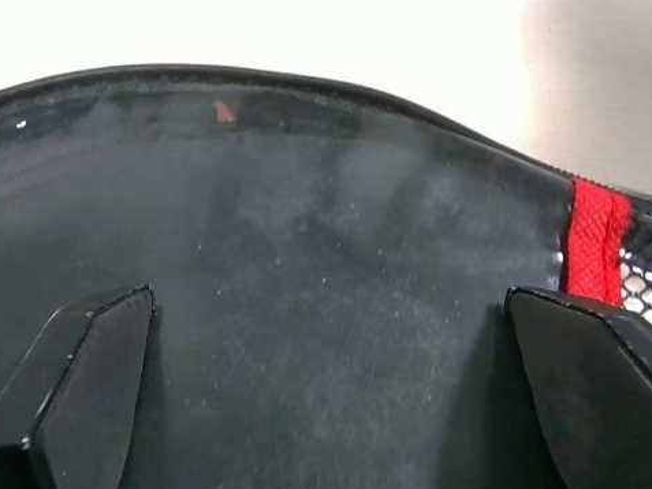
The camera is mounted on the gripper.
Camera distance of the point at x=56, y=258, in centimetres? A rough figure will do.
11 centimetres.
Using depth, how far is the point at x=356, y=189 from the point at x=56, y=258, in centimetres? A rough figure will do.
7 centimetres.
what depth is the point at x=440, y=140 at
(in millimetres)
125 millimetres.
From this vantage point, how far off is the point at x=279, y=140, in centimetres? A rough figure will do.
13 centimetres.
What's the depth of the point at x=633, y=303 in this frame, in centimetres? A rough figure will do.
10 centimetres.
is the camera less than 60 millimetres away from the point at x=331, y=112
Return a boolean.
False
